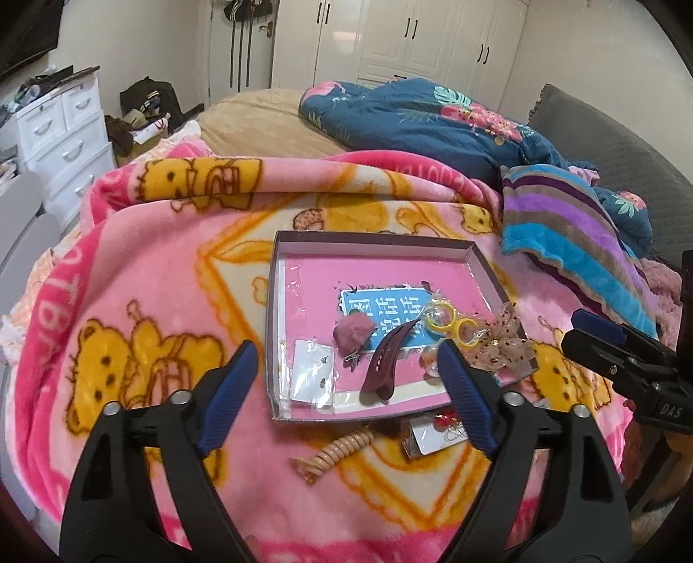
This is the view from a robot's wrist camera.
Looking at the spot at <338, 263> and the spot at <164, 396>, the one further back is the spot at <338, 263>.
Looking at the spot at <278, 325> and the spot at <278, 98>, the one further back is the spot at <278, 98>.
Looking at the spot at <451, 139> and the spot at <398, 53>, the one further back is the spot at <398, 53>.
